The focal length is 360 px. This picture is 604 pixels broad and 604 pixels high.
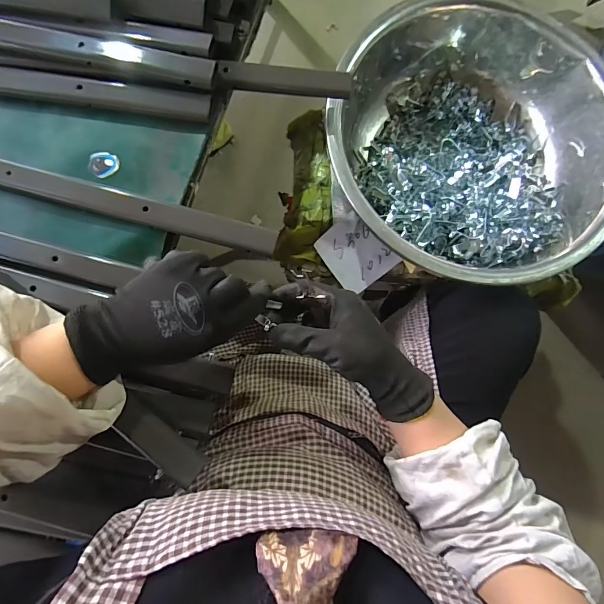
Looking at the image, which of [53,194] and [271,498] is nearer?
[271,498]

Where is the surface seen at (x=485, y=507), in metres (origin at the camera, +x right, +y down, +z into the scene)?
(0.151, 0.170, 0.303)

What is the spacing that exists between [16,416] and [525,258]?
21.80 inches

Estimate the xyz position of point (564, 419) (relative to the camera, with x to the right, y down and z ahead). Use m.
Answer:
(0.829, 0.370, 1.163)

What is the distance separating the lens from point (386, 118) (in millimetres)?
564

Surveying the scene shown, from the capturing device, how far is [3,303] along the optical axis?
10.65 inches

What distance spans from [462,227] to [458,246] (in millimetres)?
24

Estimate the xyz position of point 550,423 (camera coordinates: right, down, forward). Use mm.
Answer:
(801, 392, 1190)

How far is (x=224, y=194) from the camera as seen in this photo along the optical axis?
118.7 centimetres

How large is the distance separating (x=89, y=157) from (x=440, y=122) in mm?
490

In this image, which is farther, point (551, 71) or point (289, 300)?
point (551, 71)

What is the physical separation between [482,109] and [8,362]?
0.661 metres

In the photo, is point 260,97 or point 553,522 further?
point 260,97

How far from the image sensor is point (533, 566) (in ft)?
0.917

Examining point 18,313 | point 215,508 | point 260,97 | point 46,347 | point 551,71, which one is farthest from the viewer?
point 260,97

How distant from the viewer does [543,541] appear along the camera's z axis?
0.947 feet

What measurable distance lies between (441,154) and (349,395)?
374 millimetres

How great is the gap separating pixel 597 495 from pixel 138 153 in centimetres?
156.9

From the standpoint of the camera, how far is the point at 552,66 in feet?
1.658

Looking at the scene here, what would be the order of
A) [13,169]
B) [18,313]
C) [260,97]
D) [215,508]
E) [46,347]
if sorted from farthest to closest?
[260,97] → [13,169] → [18,313] → [46,347] → [215,508]

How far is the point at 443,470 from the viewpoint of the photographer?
0.317 meters

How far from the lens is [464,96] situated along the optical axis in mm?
543

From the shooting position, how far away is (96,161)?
1.266 feet
